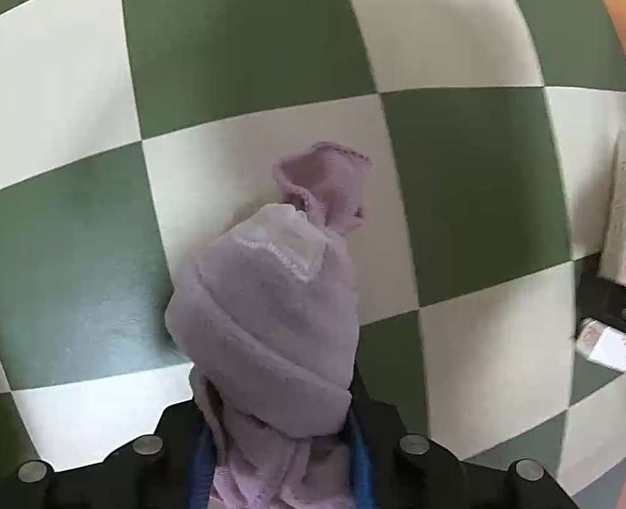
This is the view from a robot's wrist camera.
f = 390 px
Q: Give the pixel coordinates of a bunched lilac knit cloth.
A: (274, 337)
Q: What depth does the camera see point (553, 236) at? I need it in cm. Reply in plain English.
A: Estimated at 13.3 cm.
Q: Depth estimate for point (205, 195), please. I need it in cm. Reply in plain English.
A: Somewhere near 11.0 cm.
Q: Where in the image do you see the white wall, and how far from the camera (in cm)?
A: I don't see any white wall in this image.
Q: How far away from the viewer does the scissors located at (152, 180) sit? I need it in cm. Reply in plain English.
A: The camera can't see the scissors from here.
